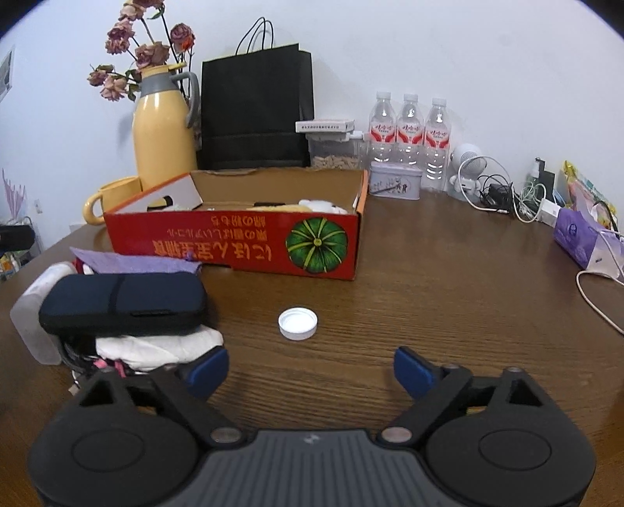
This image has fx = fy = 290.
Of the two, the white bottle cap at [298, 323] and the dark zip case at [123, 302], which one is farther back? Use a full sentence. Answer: Seen from the camera, of the white bottle cap at [298, 323] and the dark zip case at [123, 302] the further one is the white bottle cap.
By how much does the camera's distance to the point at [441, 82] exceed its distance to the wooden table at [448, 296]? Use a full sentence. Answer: The difference in camera distance, the point at [441, 82] minus the wooden table at [448, 296], is 23.7 centimetres.
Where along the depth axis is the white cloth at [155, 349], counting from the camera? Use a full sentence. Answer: The distance between the camera and the white cloth at [155, 349] comes out to 17.5 centimetres.
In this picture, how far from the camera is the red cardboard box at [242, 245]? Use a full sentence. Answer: From the look of it, the red cardboard box at [242, 245] is 28.7 centimetres from the camera.
